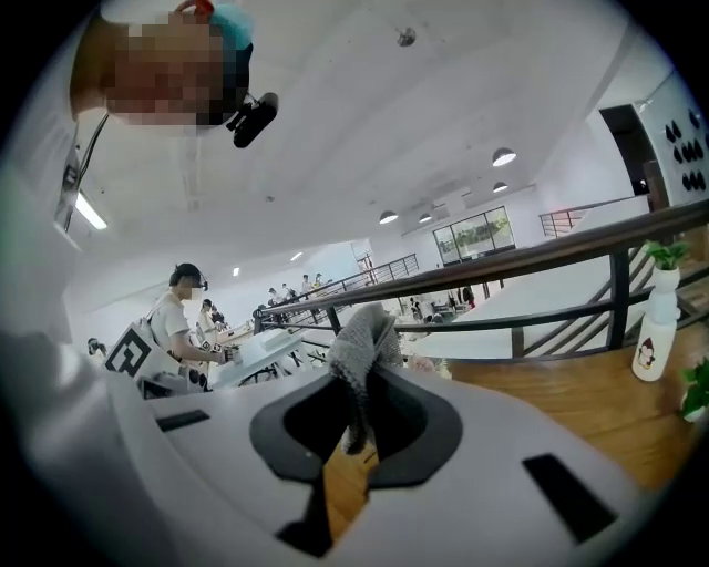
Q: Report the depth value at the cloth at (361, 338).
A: Looks like 0.10m.
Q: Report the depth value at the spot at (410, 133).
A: Looks like 2.57m.
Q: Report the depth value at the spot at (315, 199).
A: Looks like 3.73m.
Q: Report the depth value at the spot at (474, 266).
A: Looks like 0.46m.
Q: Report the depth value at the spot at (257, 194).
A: Looks like 2.83m.
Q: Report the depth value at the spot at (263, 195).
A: Looks like 2.91m.
